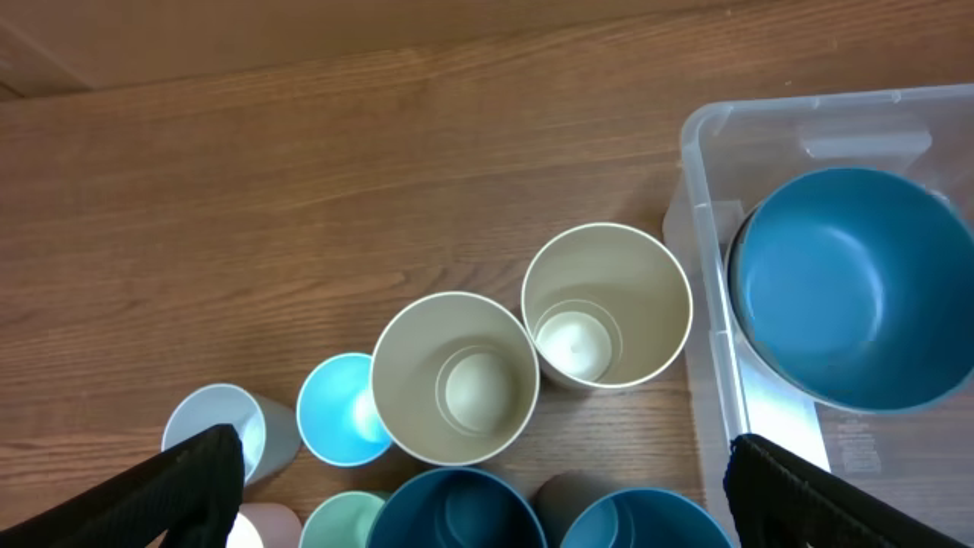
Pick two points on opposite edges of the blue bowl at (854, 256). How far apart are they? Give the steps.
Physical size: about 16.3 cm
Opposite edges: (851, 168), (851, 408)
Size in pixels = 408 - 168 = 240 px
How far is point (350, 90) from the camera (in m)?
0.522
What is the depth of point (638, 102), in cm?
48.9
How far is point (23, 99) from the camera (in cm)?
55.6
